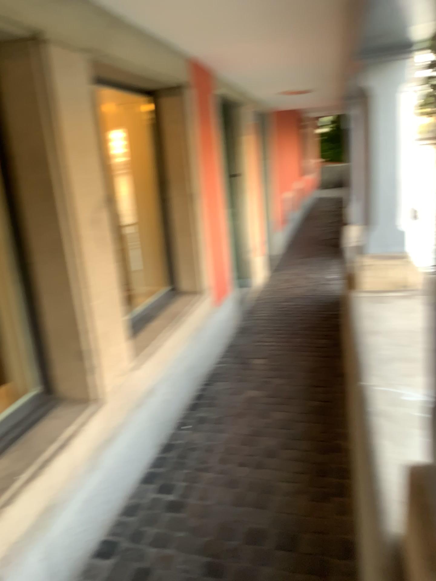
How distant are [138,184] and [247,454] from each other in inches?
79.2

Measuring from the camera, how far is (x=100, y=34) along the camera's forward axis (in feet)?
6.50

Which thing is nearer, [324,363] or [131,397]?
[131,397]

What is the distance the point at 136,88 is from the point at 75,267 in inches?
53.3

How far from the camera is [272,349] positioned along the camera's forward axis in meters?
3.64

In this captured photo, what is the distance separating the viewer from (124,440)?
6.92ft

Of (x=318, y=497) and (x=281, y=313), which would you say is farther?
(x=281, y=313)

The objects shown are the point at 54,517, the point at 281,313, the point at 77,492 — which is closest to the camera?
the point at 54,517

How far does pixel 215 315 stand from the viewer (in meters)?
3.57

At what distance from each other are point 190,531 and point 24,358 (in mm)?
988

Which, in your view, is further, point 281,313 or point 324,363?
point 281,313

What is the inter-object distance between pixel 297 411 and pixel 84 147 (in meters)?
1.81

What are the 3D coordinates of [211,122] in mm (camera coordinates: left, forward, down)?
(53, 3291, -1139)

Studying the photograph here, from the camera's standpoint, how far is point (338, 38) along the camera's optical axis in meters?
2.91

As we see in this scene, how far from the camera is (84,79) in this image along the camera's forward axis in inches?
72.9

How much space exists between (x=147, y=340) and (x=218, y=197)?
1457 mm

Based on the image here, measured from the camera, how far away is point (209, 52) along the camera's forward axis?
117 inches

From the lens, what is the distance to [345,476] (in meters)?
2.18

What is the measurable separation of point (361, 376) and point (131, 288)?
87.6 inches

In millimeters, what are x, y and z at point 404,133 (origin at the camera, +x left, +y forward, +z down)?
(-876, 2270, -732)

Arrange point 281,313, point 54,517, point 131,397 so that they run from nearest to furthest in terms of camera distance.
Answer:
1. point 54,517
2. point 131,397
3. point 281,313

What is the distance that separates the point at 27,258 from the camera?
1884mm

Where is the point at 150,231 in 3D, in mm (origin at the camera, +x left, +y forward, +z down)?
(499, 3471, -414)
